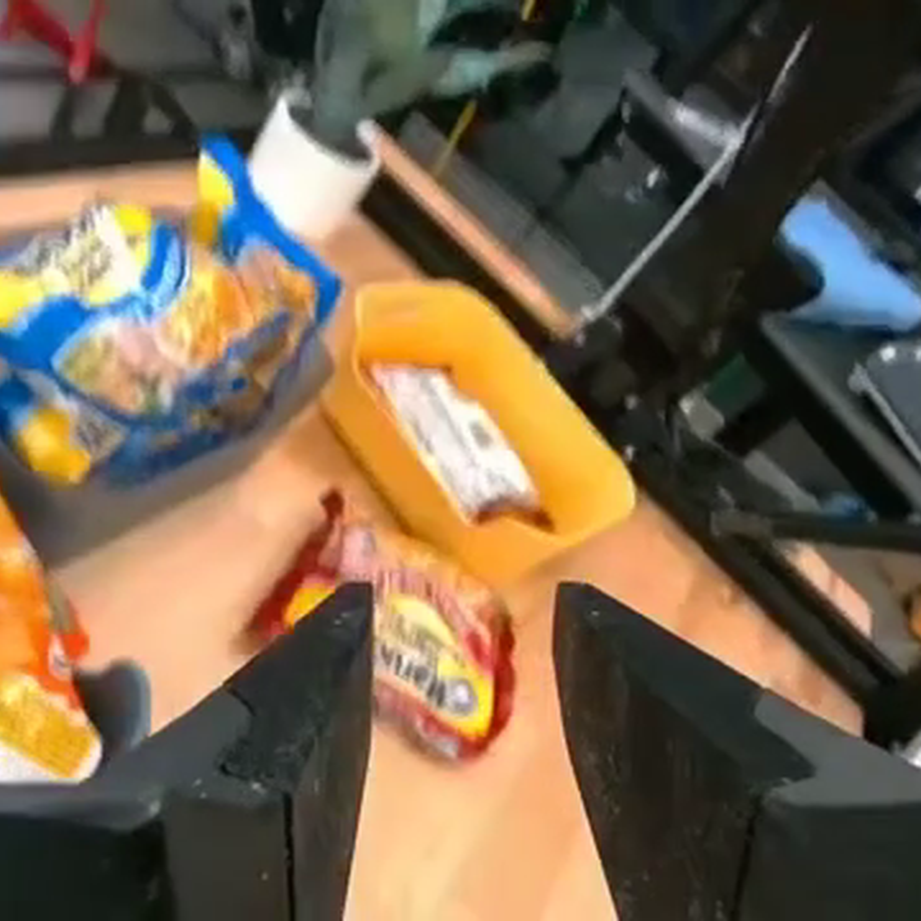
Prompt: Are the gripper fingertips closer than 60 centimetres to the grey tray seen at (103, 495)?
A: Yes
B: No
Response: A

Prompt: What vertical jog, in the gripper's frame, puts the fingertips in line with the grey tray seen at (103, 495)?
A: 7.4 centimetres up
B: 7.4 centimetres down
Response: B

